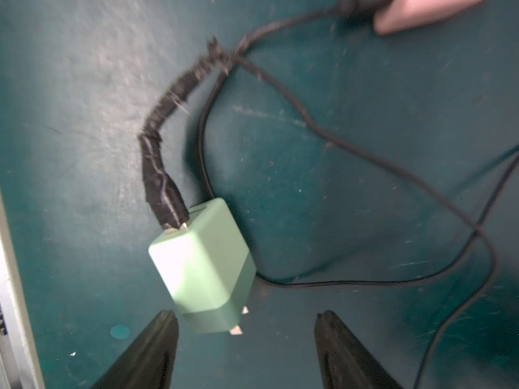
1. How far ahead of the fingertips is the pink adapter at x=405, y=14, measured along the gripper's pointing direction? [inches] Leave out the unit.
2
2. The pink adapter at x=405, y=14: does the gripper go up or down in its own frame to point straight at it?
up
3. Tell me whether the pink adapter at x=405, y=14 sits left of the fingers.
no
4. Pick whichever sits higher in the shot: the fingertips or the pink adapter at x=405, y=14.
the pink adapter at x=405, y=14
